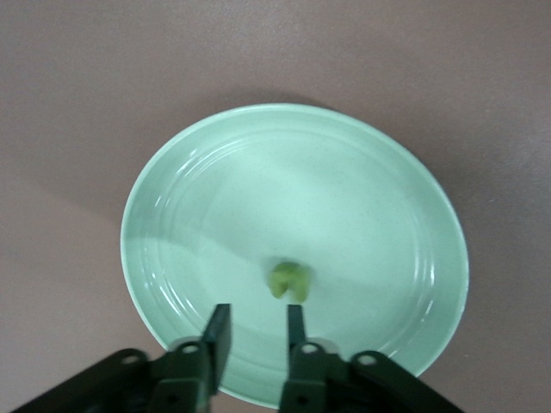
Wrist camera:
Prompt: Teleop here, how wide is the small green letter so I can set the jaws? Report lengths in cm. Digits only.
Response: 2.8

